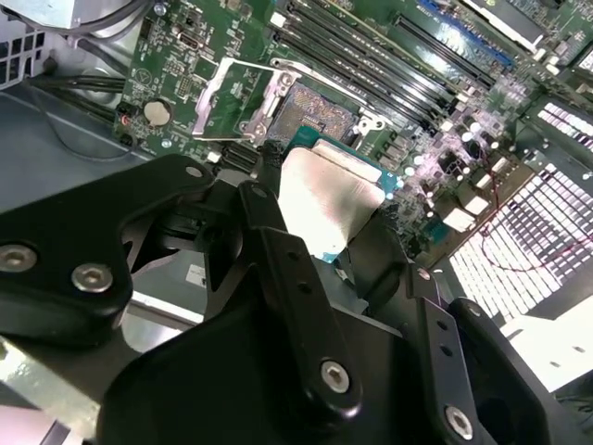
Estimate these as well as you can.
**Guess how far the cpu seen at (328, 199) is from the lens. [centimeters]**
Estimated at 14.7 centimeters.

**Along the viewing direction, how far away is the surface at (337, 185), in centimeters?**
Approximately 14.3 centimeters.

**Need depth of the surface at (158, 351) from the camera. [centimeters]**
I'd say 6.1 centimeters.

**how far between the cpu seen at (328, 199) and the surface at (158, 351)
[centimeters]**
Around 9.8 centimeters.

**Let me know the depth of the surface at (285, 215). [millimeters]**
Approximately 152 millimeters.

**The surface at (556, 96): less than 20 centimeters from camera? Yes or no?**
no

